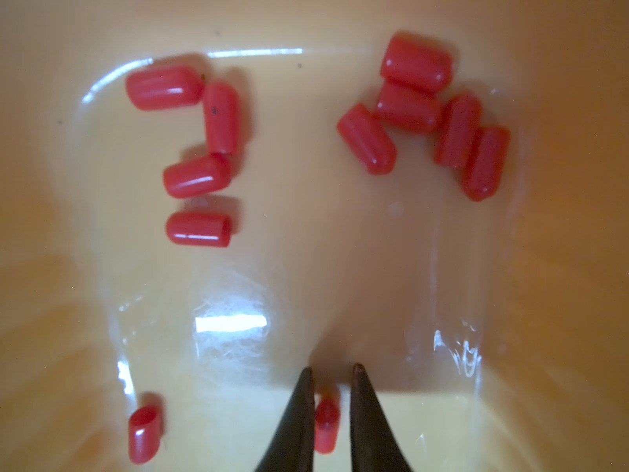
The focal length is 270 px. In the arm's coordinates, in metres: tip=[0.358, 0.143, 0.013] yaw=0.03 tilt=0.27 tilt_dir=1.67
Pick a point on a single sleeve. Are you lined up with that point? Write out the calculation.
Single sleeve: pixel (326, 424)
Where the gripper would land: (333, 378)
Error right in the picture ≈ -0.002 m
Error up in the picture ≈ -0.015 m
Picture right, in the arm's axes = (cos(yaw), sin(yaw)) = (cos(0.03), sin(0.03)) = (1.000, 0.030)
Picture up, in the arm's axes = (-sin(yaw), cos(yaw)) = (-0.030, 1.000)
Move = error right * picture right + error up * picture up = -0.002 * (1.000, 0.030) + (-0.015) * (-0.030, 1.000) = (-0.002, -0.015) m
Target = tip + move = (0.358, 0.143) + (-0.002, -0.015) = (0.356, 0.128) m
Distance to move = sqrt((-0.002)^2 + (-0.015)^2) = 0.015 m
Lined up (within 0.02 m)? 0.015 < 0.02, so yes
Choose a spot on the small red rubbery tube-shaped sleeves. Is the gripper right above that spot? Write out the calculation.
Small red rubbery tube-shaped sleeves: pixel (411, 106)
Where the gripper would land: (333, 378)
Error right in the picture ≈ 0.021 m
Error up in the picture ≈ 0.085 m
Picture right, in the arm's axes = (cos(yaw), sin(yaw)) = (cos(0.03), sin(0.03)) = (1.000, 0.030)
Picture up, in the arm's axes = (-sin(yaw), cos(yaw)) = (-0.030, 1.000)
Move = error right * picture right + error up * picture up = 0.021 * (1.000, 0.030) + 0.085 * (-0.030, 1.000) = (0.018, 0.086) m
Target = tip + move = (0.358, 0.143) + (0.018, 0.086) = (0.376, 0.229) m
Distance to move = sqrt(0.018^2 + 0.086^2) = 0.088 m
Lined up (within 0.02 m)? 0.088 >= 0.02, so no
